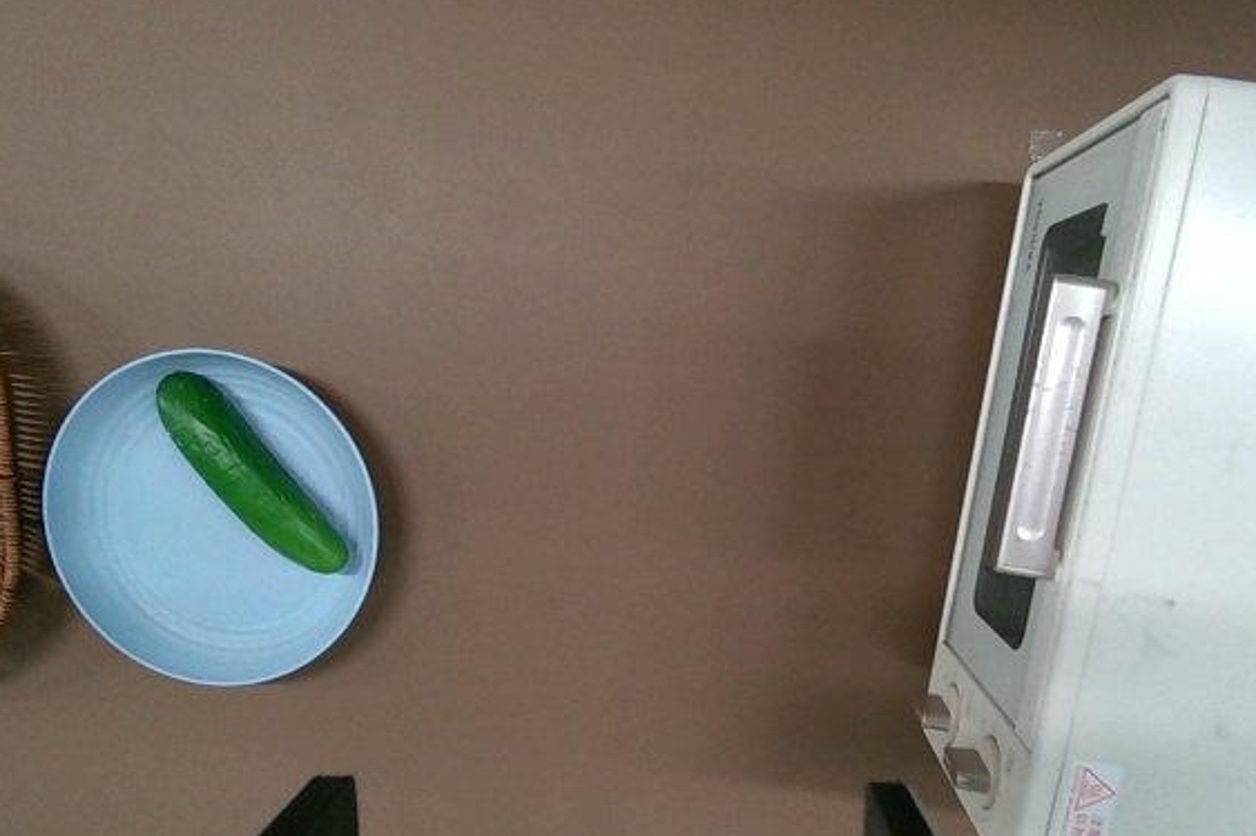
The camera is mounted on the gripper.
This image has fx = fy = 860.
[request] if the fingers only open to 400mm, is the plate at <163, 569> narrow enough for them?
[reply] Yep.
[request] Determine whether the plate at <163, 569> must move left or right to become horizontally centred in the image.
[reply] Right.
